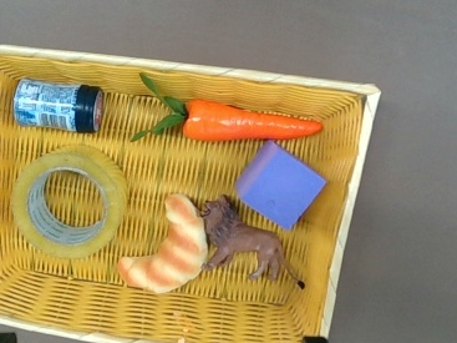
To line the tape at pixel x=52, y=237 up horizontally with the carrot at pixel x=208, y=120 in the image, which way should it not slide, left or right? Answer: Left.
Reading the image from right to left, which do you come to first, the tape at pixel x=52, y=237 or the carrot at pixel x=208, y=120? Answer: The carrot.
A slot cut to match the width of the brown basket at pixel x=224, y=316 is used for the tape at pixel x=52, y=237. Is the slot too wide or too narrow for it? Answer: Too wide.
